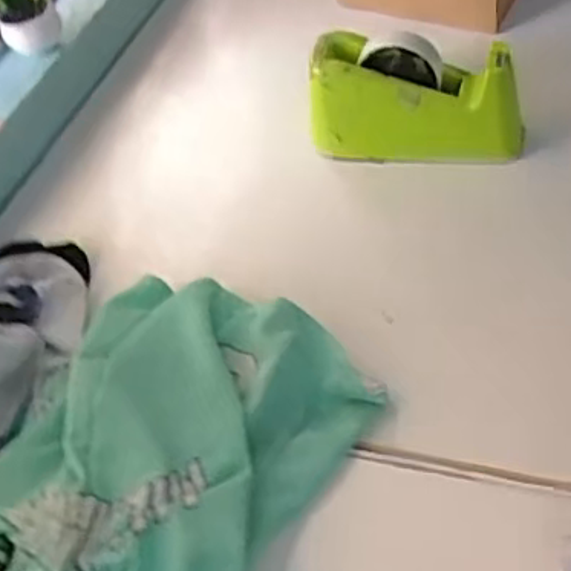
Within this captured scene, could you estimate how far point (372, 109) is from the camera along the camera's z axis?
794mm

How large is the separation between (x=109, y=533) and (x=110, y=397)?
0.310 ft

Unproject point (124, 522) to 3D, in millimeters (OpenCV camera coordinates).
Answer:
(-98, 147, 581)

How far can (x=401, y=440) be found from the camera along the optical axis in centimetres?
65.5

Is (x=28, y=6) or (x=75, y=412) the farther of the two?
(x=28, y=6)

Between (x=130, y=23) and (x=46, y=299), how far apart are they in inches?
24.28

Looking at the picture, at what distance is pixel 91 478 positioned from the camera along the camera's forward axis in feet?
1.966

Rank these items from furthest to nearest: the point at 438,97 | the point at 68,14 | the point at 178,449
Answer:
the point at 68,14 → the point at 438,97 → the point at 178,449

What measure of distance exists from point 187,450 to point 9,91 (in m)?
0.508

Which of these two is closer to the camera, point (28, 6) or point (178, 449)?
point (178, 449)

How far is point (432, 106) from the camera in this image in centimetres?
78.0

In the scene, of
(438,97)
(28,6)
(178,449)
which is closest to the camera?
(178,449)

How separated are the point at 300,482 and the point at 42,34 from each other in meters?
0.573

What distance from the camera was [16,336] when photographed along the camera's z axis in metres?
0.717

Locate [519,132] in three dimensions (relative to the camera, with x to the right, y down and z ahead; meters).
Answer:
(0.220, -0.144, 0.795)

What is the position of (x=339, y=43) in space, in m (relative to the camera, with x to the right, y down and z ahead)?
(0.050, -0.229, 0.809)

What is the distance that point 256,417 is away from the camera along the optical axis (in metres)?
0.643

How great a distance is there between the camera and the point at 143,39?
4.160 feet

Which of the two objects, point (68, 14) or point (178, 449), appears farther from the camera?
point (68, 14)

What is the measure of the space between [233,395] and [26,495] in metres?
0.154

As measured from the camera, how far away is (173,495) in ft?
1.942

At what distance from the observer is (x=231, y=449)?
0.610 m

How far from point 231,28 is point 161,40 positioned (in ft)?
0.522
